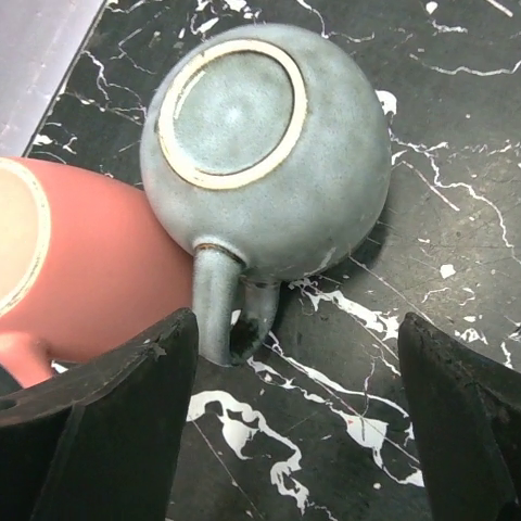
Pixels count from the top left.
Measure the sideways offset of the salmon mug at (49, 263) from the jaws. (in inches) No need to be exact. I'd say 3 inches left.
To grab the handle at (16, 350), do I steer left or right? Looks like left.
